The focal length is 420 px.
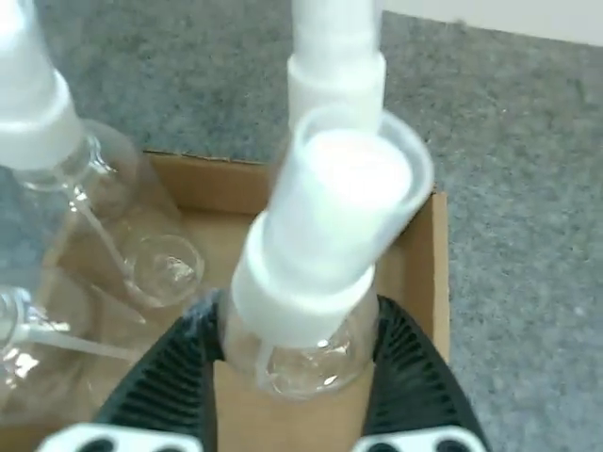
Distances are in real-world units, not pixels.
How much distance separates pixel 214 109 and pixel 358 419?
7.08 inches

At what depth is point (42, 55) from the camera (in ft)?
0.284

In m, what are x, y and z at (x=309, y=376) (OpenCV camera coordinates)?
(-0.001, 0.034, 0.096)

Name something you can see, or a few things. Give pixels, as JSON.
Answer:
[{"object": "upright spray-topped bottle", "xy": [317, 235]}]

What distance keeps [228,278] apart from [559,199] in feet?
0.564

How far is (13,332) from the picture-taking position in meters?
0.093

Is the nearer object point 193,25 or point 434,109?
point 434,109

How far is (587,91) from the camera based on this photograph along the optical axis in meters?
0.250

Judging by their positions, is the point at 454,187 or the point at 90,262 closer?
the point at 90,262

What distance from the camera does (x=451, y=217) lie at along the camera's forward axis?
0.707ft

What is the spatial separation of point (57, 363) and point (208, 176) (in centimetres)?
10.3

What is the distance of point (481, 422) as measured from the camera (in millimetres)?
176

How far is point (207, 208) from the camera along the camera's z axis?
21.3 cm

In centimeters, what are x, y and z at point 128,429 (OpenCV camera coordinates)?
(-3.1, 3.5, 7.3)

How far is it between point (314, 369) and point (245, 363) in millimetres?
16

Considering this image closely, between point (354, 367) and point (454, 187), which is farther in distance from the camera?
point (454, 187)

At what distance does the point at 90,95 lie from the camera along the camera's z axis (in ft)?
0.825

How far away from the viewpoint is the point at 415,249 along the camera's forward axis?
0.185 metres
